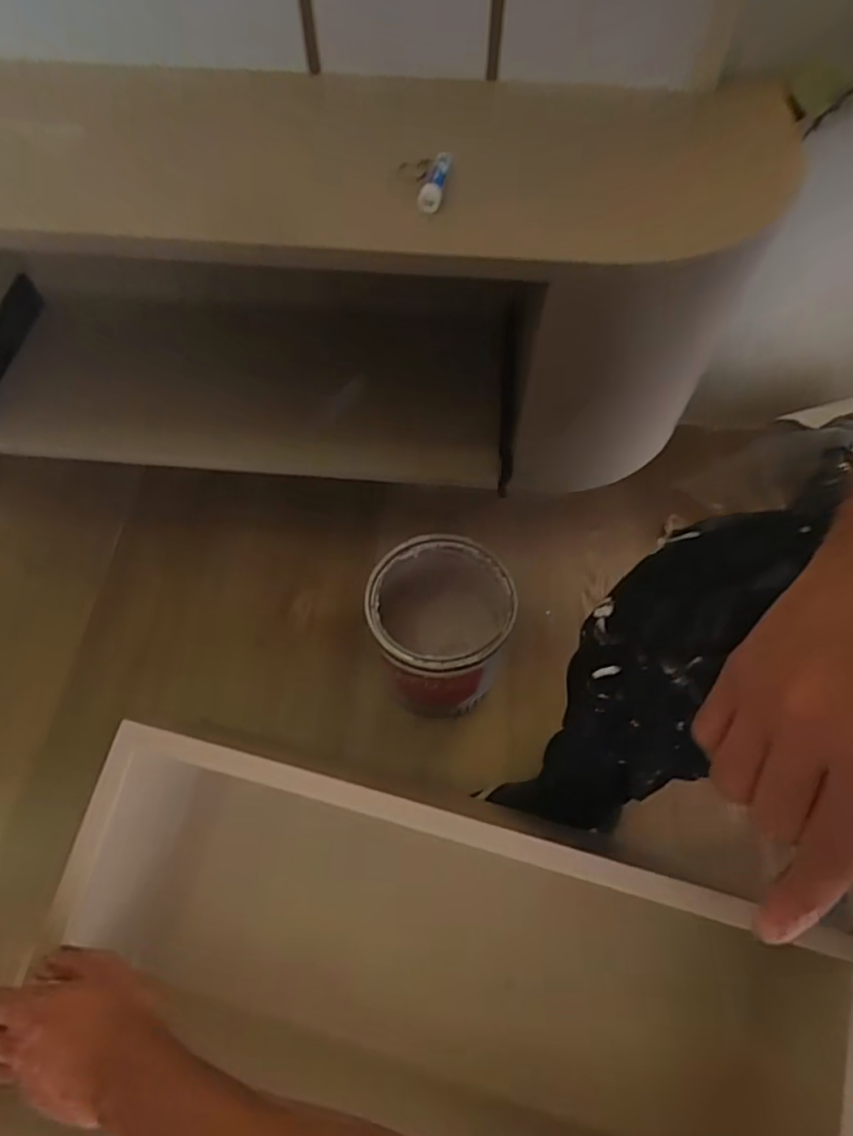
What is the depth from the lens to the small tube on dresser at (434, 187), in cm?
49.9
